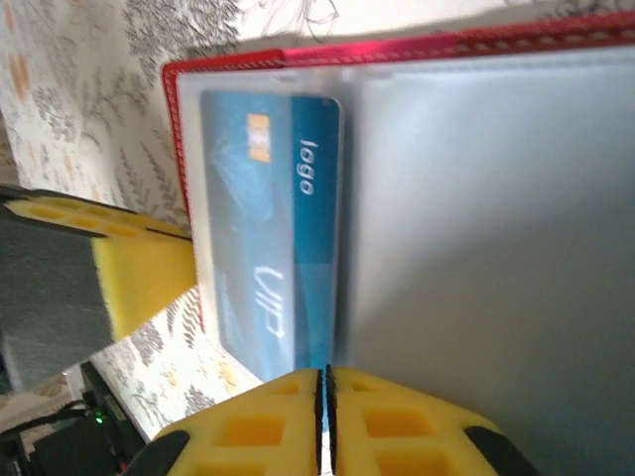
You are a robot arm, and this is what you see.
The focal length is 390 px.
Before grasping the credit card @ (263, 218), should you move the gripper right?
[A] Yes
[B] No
[B] No
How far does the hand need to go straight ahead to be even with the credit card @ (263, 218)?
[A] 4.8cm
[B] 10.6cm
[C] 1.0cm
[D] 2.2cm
[D] 2.2cm
